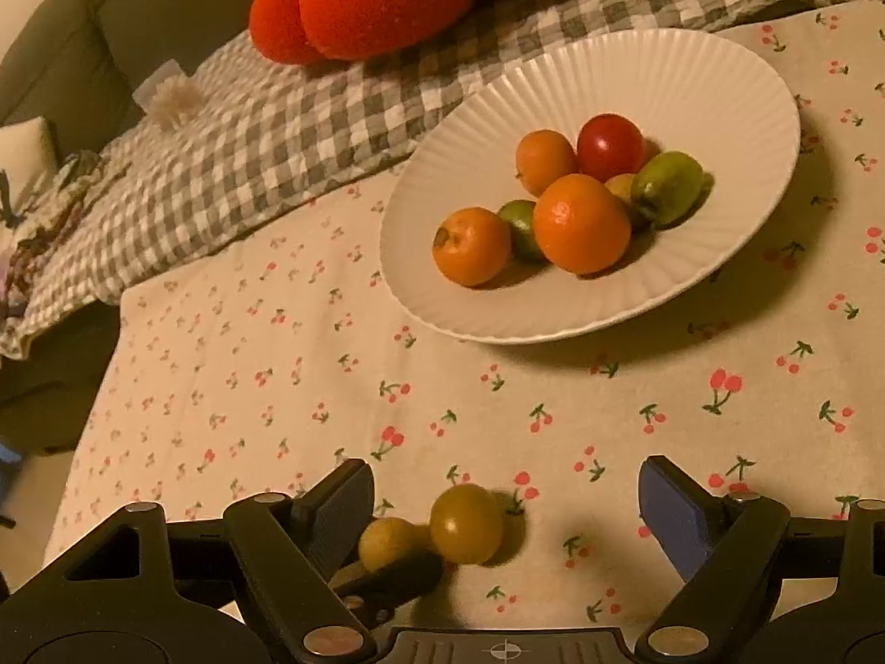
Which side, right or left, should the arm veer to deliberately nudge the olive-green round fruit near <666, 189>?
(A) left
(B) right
(B) right
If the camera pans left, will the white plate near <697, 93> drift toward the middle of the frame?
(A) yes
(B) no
(B) no
